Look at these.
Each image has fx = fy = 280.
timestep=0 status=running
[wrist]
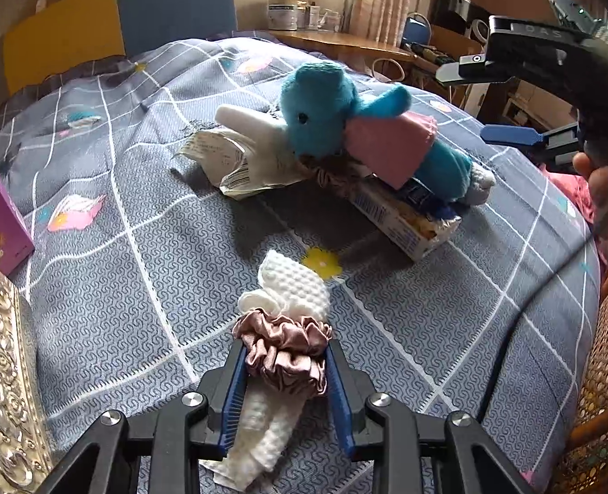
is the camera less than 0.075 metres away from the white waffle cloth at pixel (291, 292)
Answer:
No.
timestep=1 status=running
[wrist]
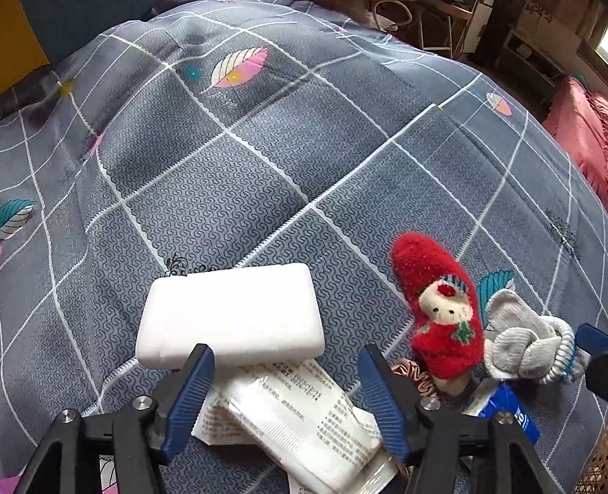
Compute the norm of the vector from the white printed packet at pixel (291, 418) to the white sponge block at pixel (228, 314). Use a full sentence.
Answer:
The real-world distance between the white printed packet at pixel (291, 418) and the white sponge block at pixel (228, 314) is approximately 0.059 metres.
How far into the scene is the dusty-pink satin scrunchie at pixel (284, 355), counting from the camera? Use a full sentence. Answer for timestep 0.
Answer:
The dusty-pink satin scrunchie at pixel (284, 355) sits 0.103 metres from the camera.
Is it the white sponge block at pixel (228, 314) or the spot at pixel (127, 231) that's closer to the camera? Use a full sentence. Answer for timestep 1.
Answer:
Between the white sponge block at pixel (228, 314) and the spot at pixel (127, 231), the one closer to the camera is the white sponge block at pixel (228, 314).
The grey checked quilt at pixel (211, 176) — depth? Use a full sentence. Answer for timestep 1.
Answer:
Seen from the camera, the grey checked quilt at pixel (211, 176) lies at a depth of 0.198 metres.
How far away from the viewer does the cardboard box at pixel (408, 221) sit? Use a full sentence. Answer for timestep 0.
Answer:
The cardboard box at pixel (408, 221) sits 0.178 metres from the camera.
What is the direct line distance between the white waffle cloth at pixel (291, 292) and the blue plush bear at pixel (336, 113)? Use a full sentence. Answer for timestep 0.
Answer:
The vector from the white waffle cloth at pixel (291, 292) to the blue plush bear at pixel (336, 113) has a length of 0.125 metres.
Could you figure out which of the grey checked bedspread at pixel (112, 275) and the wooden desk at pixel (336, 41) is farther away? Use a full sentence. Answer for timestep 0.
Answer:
Looking at the grey checked bedspread at pixel (112, 275) and the wooden desk at pixel (336, 41), the one further back is the wooden desk.
